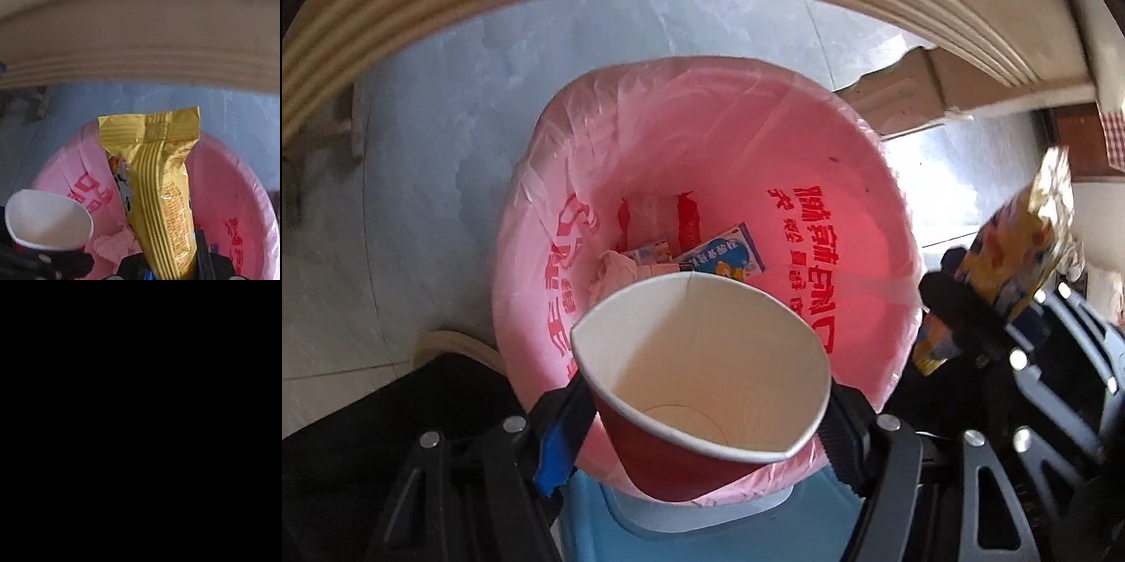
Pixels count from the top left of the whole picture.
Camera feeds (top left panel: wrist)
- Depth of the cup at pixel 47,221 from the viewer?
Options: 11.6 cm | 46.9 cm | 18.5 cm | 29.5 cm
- 18.5 cm
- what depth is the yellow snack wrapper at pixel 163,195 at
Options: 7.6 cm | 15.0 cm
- 7.6 cm
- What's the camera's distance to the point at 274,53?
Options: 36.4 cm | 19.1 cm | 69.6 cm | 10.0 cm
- 10.0 cm
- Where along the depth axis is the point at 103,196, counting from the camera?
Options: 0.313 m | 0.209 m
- 0.313 m
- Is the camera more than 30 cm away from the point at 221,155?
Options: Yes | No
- No
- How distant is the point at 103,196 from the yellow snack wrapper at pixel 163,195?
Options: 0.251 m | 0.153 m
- 0.251 m
